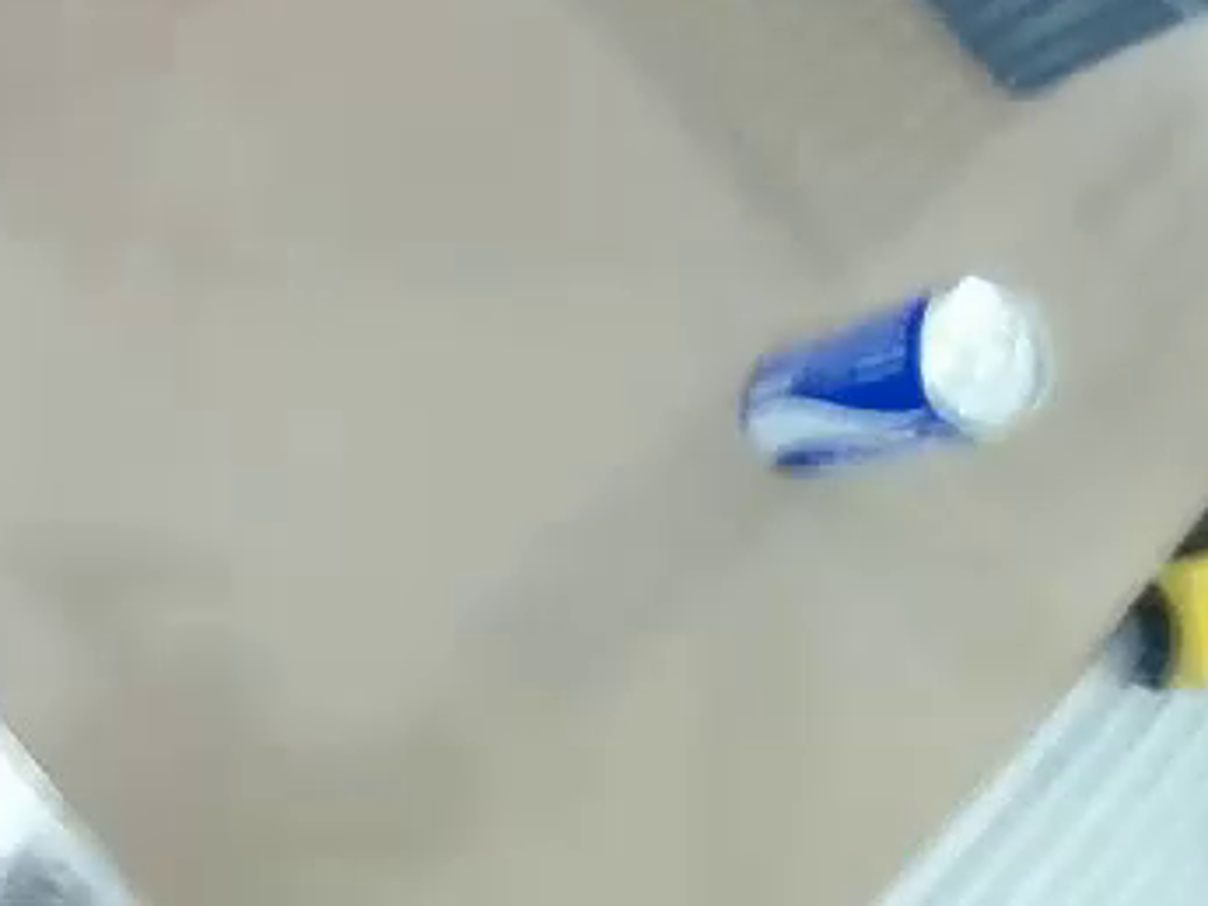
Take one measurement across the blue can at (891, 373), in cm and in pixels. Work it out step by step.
Actual size ≈ 4.7 cm
Edge pixels: (870, 317), (918, 444)
Size in the image = √((918 - 870)² + (444 - 317)²) = 136 px
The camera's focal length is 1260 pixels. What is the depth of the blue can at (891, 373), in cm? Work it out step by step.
Depth = focal length · actual size / size in the image = 1260 · 4.7 / 136 = 43.5 cm
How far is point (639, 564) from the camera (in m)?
0.483
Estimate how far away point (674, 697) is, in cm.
48.9
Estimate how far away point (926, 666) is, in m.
0.530
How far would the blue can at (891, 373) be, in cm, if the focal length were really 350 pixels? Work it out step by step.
Depth = focal length · actual size / size in the image = 350 · 4.7 / 136 = 12.1 cm
